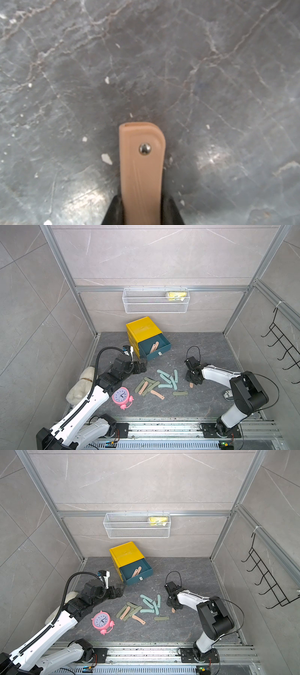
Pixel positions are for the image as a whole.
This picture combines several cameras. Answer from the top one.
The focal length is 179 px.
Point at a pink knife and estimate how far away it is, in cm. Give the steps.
Pixel: (141, 163)
Endpoints: (121, 191), (161, 191)
Apparent span = 161 − 121 = 40 px
True span ≈ 1.9 cm
Distance from the camera = focal length × true span / apparent span = 179 × 1.9 / 40 = 8.5 cm
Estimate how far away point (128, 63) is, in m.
0.084
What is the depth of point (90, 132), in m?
0.090
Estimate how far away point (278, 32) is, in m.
0.081
